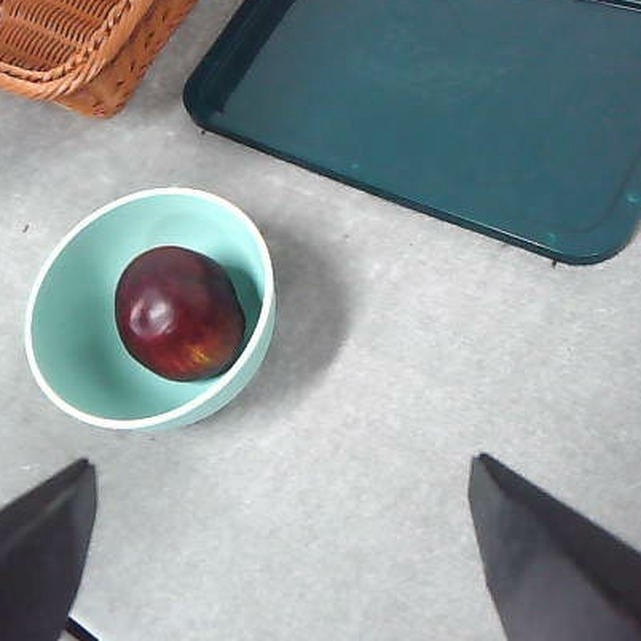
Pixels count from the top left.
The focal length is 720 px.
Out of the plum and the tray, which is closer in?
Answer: the plum
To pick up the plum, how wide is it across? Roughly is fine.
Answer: 56 mm
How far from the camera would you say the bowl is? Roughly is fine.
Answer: 352 mm
